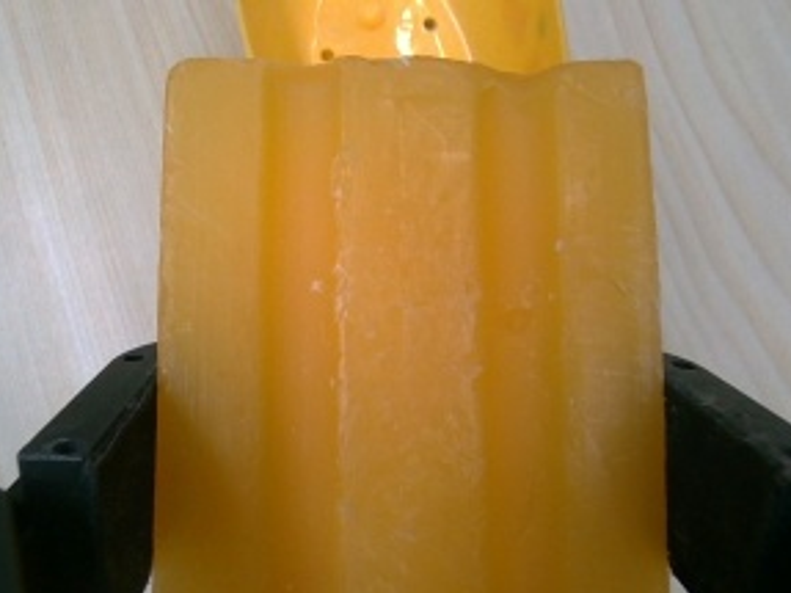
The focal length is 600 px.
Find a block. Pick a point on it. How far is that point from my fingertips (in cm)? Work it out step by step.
Where the fingertips would meet: at (385, 376), depth ≈ 11.2 cm
Block: at (412, 359), depth ≈ 7.8 cm
Forward = object depth - fingertip depth = 7.8 - 11.2 = -3.4 cm
Right of the fingertips ≈ 0.1 cm
Down from the fingertips ≈ -0.5 cm
Distance = √(forward² + right² + down²) = √((-3.4)² + 0.1² + (-0.5)²) = 3.4 cm
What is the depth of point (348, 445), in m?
0.077
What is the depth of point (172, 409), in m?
0.080
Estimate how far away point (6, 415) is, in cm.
18.6
